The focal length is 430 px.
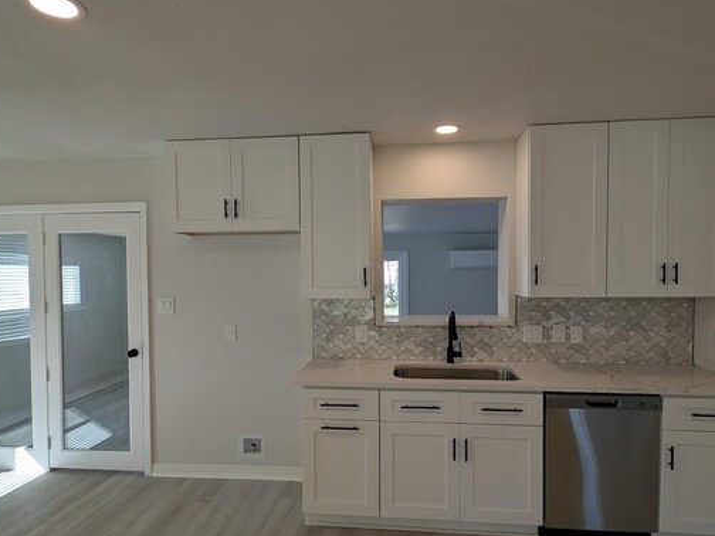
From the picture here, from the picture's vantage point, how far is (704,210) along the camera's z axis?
98.6 inches

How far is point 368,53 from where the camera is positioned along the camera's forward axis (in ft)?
5.89

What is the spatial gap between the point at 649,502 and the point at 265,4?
2.99 metres

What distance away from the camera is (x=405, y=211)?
217 inches

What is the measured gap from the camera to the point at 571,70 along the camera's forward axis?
1.95 metres

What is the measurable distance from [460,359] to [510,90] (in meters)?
1.74

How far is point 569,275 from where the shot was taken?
8.58ft

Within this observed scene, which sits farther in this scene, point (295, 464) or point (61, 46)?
point (295, 464)

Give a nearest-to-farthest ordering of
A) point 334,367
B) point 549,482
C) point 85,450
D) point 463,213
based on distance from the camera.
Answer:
point 549,482, point 334,367, point 85,450, point 463,213

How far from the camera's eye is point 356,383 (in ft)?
8.11

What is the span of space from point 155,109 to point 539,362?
9.37 ft

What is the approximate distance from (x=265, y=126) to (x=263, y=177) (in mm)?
325

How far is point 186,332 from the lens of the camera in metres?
3.25

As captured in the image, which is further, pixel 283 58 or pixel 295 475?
pixel 295 475

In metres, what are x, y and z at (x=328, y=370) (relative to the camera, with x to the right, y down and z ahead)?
(-0.18, 0.66, 2.71)

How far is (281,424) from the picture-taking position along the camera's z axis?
3148mm

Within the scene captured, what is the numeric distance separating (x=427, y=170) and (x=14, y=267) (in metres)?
3.26

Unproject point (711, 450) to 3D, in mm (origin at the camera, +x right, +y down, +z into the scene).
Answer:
(1905, 983, 2224)

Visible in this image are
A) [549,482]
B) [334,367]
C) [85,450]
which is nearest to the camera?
[549,482]

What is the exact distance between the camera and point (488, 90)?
2.15 metres

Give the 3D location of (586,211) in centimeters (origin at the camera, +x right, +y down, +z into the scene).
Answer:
(139, -34, 260)

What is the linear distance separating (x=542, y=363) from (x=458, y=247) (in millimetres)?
4709

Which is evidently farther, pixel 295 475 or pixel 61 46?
pixel 295 475
